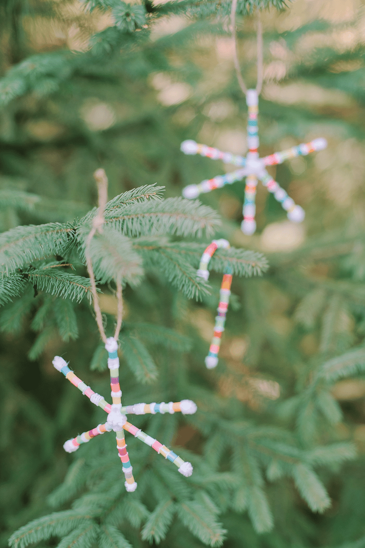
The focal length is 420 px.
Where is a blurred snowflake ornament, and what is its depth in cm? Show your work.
Location: (251, 169)
Opposite edges: (181, 149), (303, 211)
Size in the image = sqrt((303 - 181)^2 + (211 - 149)^2) = 137 px
True size ≈ 10.7 cm
Distance from the camera = focal length * true size / size in the image = 420 * 10.7 / 137 = 32.8 cm
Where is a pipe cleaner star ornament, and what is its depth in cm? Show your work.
Location: (113, 366)
Opposite edges: (96, 171), (135, 487)
Size in the image = sqrt((135 - 96)^2 + (487 - 171)^2) = 318 px
True size ≈ 19.7 cm
Distance from the camera = focal length * true size / size in the image = 420 * 19.7 / 318 = 26.0 cm
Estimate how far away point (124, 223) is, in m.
0.254
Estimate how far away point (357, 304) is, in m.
0.443
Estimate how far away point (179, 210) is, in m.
0.249
